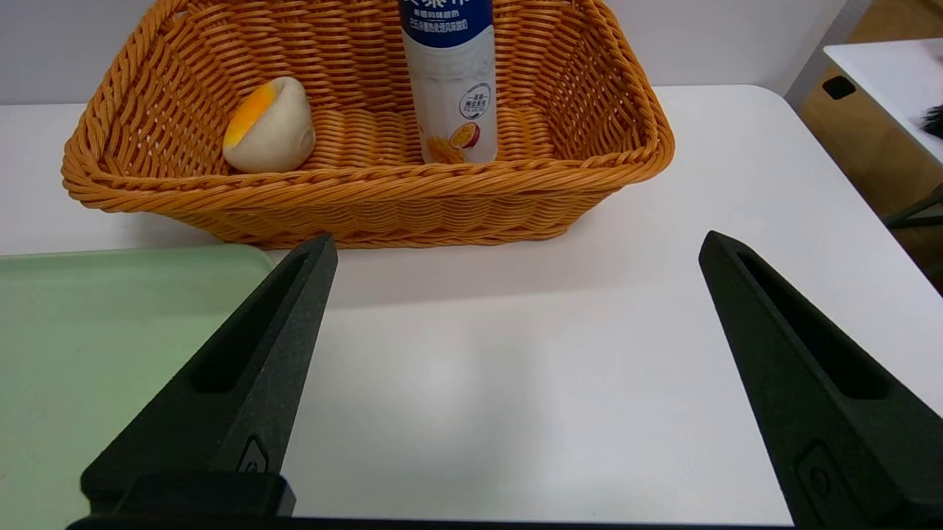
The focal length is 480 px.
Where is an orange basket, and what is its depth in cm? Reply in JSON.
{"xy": [367, 199], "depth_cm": 22.6}
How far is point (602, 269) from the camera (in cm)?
31.7
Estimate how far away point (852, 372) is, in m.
0.083
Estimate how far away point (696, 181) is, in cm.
37.1
